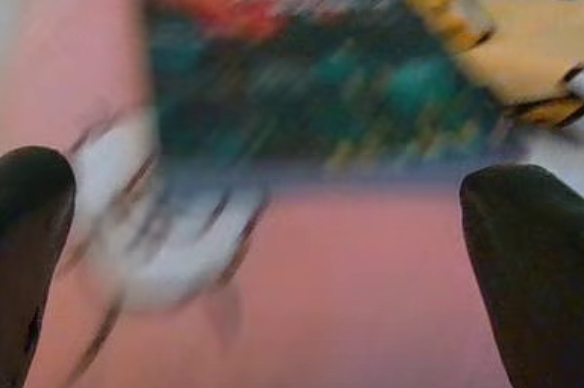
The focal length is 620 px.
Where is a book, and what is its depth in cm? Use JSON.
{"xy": [298, 70], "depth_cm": 26.0}
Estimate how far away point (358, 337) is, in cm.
19.8
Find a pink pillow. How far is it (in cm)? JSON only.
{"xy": [349, 343], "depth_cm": 19.7}
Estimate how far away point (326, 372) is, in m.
0.194
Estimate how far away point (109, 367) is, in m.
0.188
